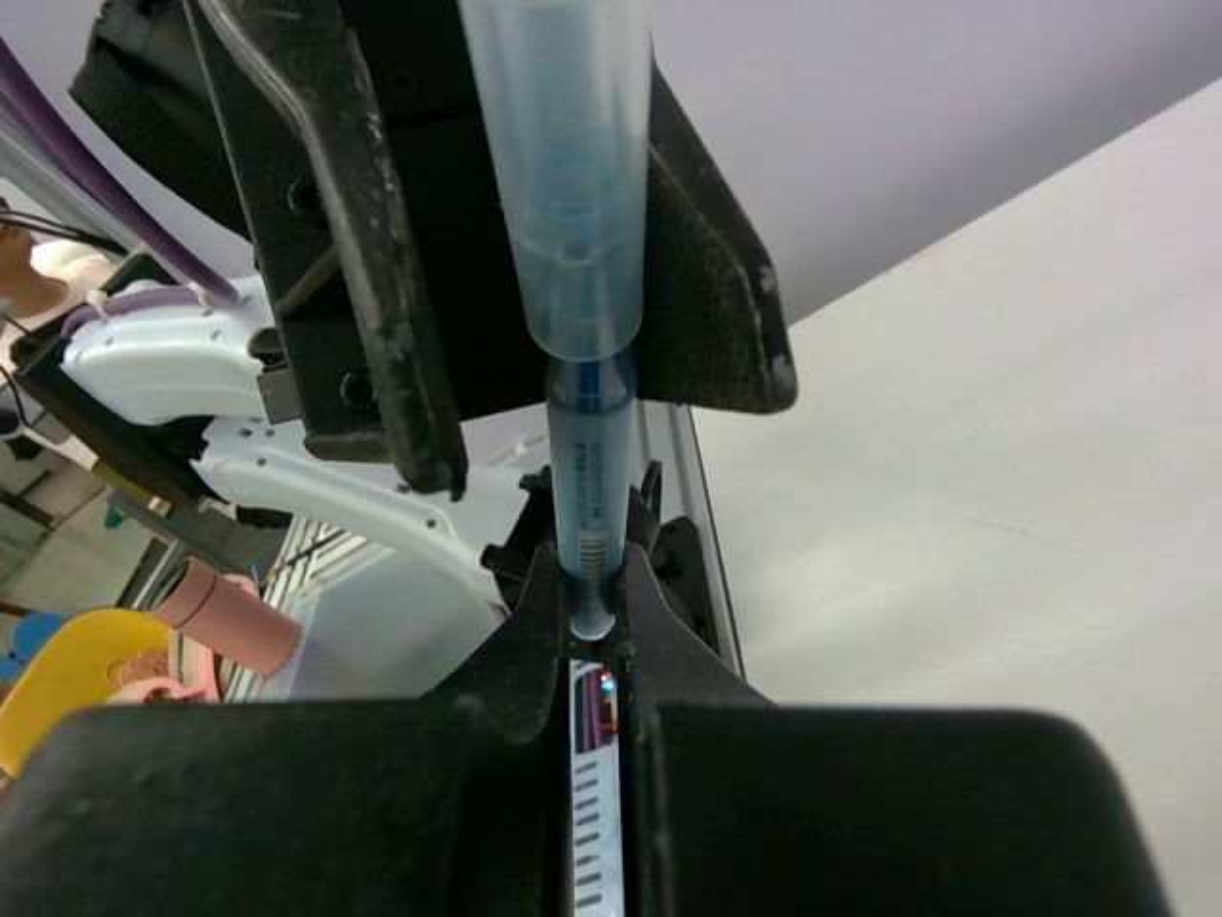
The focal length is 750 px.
Input: Planning a pinch grasp on the pinkish cylinder: how wide is it (cm)? Reply in plain English.
Output: Measured across, the pinkish cylinder comes to 6.3 cm.
Input: What is the longest dimension of the pinkish cylinder (cm)? Reply in plain English.
Output: The object referred to as the pinkish cylinder is roughly 13.1 cm long.
